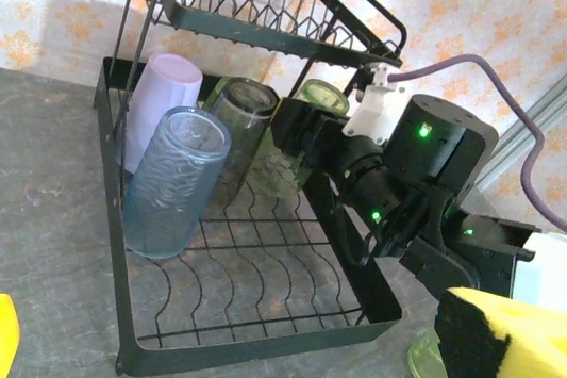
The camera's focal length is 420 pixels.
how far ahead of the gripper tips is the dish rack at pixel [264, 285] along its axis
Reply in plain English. For the fingertips to be even with the dish rack at pixel [264, 285], the arm must advance 10.9 inches.
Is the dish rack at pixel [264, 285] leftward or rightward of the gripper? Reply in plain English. The dish rack at pixel [264, 285] is positioned to the gripper's right.
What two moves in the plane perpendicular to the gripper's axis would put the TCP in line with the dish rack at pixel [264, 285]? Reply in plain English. To center the dish rack at pixel [264, 285] on the tool axis, the gripper moves 1.5 inches right and 9.9 inches down.
